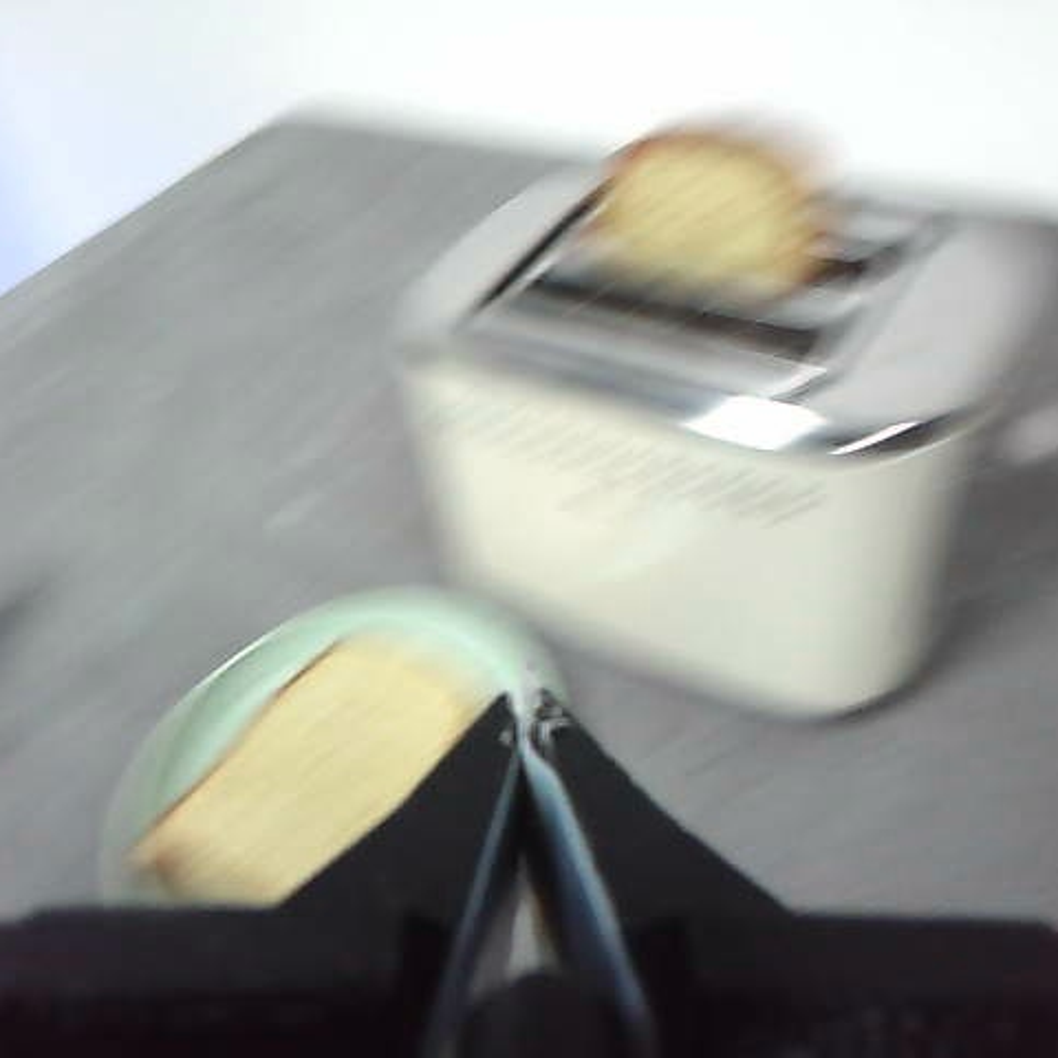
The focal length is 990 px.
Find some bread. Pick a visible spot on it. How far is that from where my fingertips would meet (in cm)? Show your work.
Where the fingertips would meet: at (526, 717), depth ≈ 13.4 cm
Bread: at (708, 208), depth ≈ 42.2 cm
Forward = object depth - fingertip depth = 42.2 - 13.4 = 28.8 cm
Right of the fingertips ≈ 7.7 cm
Down from the fingertips ≈ -16.0 cm
Straight-line distance = √(forward² + right² + down²) = √(28.8² + 7.7² + (-16.0)²) = 33.8 cm
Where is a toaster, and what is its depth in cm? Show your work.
Pixel: (713, 486)
Edges: (404, 313), (960, 492)
Apparent size = √((960 - 404)² + (492 - 313)²) = 584 px
Real size ≈ 24.3 cm
Depth = focal length · real size / apparent size = 990 · 24.3 / 584 = 41.2 cm
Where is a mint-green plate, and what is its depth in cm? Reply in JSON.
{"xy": [488, 640], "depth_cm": 51.3}
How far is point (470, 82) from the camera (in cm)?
93.1
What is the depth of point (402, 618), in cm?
53.5
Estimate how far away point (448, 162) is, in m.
0.95
